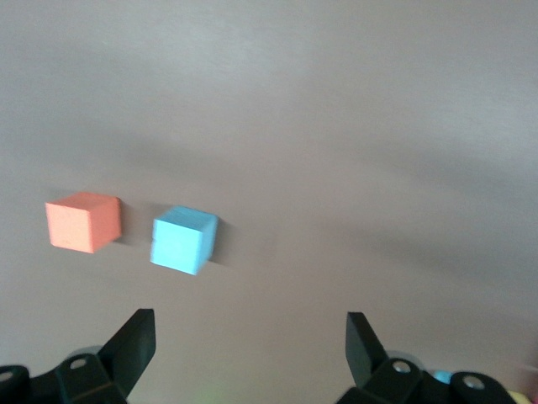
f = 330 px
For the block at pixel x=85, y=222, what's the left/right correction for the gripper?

22.5 centimetres to the left

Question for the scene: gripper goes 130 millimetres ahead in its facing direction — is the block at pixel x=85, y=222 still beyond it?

yep

